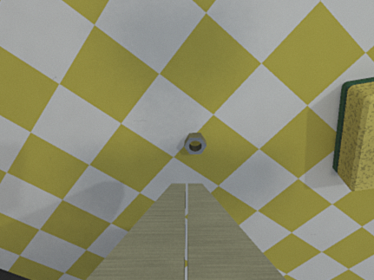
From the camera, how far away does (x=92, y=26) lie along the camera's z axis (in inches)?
5.31

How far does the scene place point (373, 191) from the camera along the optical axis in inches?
7.66

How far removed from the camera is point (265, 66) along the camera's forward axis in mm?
145

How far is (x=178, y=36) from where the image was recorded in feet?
0.450

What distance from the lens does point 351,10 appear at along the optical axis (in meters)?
0.129

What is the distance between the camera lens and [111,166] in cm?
18.4

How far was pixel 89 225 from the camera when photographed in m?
0.216

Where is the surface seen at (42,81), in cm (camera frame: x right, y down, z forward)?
(-8.5, -3.5, 15.2)

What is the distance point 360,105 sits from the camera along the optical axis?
0.440 feet

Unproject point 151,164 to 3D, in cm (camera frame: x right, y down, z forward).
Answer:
(-2.5, 1.7, 18.3)

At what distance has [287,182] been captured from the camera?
191mm

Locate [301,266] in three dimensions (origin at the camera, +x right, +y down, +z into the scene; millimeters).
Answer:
(110, 121, 244)
